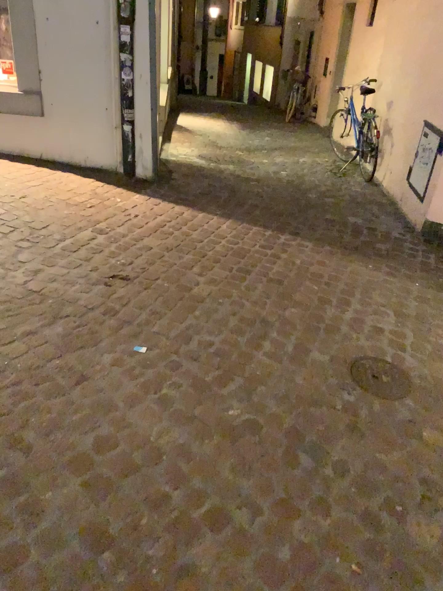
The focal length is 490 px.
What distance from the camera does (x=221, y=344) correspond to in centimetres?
234

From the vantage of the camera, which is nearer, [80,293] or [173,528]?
[173,528]

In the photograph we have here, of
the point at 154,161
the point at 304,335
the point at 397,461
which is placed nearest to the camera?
the point at 397,461

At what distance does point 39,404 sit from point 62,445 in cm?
24

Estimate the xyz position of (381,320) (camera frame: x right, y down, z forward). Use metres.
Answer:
(0.89, 0.18, 2.71)

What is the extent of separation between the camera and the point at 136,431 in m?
1.75

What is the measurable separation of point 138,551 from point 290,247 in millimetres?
2425

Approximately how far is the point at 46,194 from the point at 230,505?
114 inches

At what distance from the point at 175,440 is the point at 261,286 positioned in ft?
4.34

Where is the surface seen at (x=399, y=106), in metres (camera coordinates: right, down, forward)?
(1.71, -1.75, 4.67)

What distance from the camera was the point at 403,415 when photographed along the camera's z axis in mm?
2066

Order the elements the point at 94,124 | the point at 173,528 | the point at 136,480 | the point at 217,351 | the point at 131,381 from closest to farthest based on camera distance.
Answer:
the point at 173,528 < the point at 136,480 < the point at 131,381 < the point at 217,351 < the point at 94,124

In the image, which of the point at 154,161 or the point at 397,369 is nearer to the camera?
the point at 397,369

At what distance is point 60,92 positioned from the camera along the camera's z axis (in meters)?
4.07

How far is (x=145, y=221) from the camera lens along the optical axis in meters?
3.50

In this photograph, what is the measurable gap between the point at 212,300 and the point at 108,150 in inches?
89.0

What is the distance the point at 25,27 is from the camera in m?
3.88

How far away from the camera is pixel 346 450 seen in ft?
6.02

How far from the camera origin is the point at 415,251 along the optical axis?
3.58 metres

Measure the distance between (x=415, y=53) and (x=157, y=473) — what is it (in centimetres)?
432

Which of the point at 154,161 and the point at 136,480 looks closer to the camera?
the point at 136,480

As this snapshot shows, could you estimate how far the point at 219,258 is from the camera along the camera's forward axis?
3.13 meters

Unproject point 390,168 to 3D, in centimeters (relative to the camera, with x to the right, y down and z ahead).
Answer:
(163, -116, 471)
